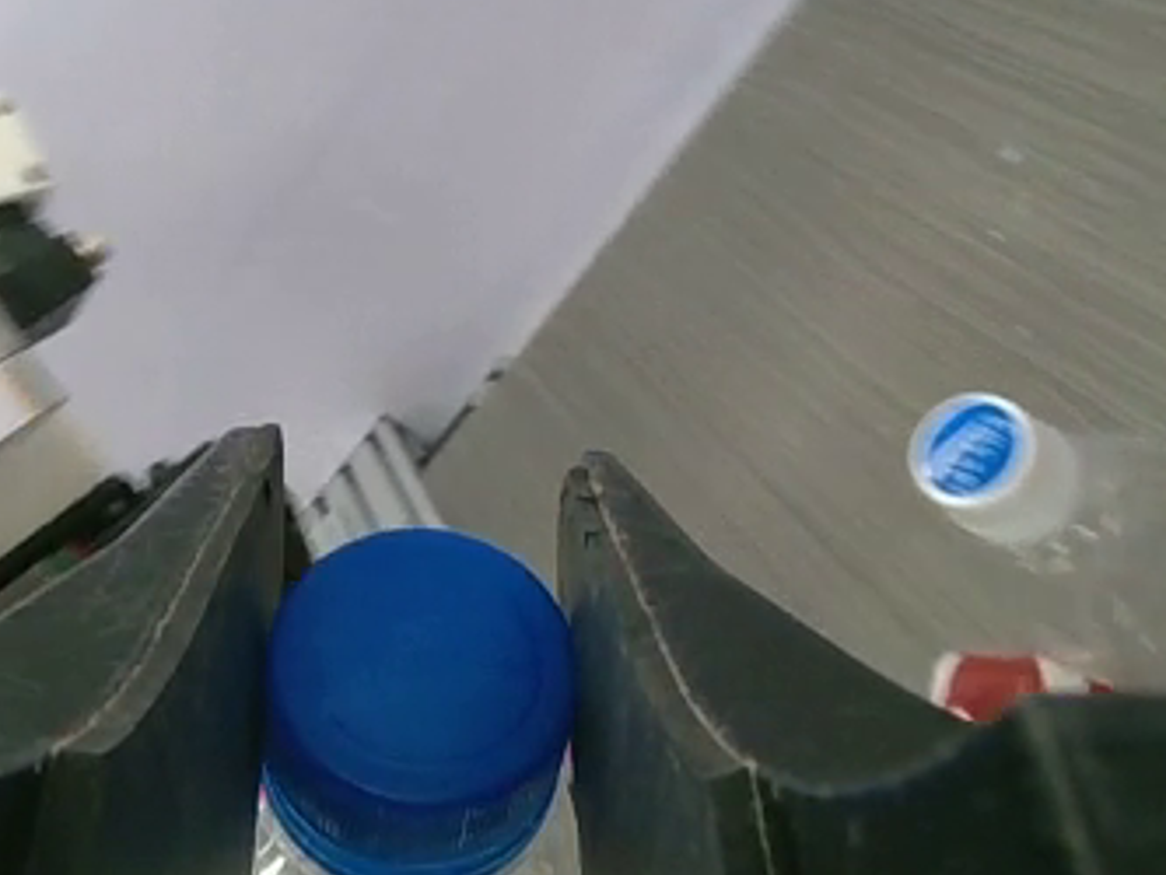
Operator: Does nudging the blue cap at pixel (421,649) toward the left edge of the picture mean closing in on the white cap at pixel (989,460) sideways? Answer in JSON.
Robot: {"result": "no"}
Operator: Pulling a string tight with the white cap at pixel (989,460) as the anchor and the blue cap at pixel (421,649) as the far end, which way does it stretch in the image, left or right? Answer in JSON.
Robot: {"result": "left"}
Operator: A robot ignoring depth compares the image sizes of the blue cap at pixel (421,649) and the white cap at pixel (989,460). Would it overestimate or underestimate the true size of the blue cap at pixel (421,649) relative to the white cap at pixel (989,460)? Answer in JSON.
Robot: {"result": "overestimate"}
Operator: If the true camera distance of the blue cap at pixel (421,649) were mistakenly recorded as the distance of the white cap at pixel (989,460), would the recorded value for the white cap at pixel (989,460) be too high or too low? Answer in JSON.
Robot: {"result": "too low"}
